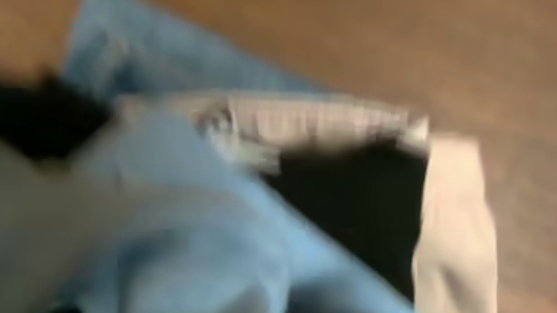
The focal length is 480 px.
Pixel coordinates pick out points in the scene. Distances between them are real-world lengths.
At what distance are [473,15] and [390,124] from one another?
0.152m

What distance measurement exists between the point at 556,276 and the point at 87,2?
300 mm

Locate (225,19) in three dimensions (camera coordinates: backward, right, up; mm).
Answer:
(-273, -31, 78)

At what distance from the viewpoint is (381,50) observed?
0.913 ft

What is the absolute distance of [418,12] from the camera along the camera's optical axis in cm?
28.4

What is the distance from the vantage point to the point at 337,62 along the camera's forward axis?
0.901 ft

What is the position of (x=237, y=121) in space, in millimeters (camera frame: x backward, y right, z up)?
(-180, -16, 13)

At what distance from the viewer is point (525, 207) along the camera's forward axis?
0.890ft

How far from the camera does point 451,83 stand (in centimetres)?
27.9

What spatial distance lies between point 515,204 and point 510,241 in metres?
0.021

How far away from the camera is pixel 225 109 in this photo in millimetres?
184

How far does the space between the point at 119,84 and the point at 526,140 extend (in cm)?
22.7

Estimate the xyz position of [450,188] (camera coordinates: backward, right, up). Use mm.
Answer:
(-207, 73, -14)

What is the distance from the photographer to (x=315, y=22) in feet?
0.910

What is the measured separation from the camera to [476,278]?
0.716 ft

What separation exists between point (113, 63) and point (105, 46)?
12mm

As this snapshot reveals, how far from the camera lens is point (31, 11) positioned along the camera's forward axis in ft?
0.868

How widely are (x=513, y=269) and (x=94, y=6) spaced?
271 millimetres
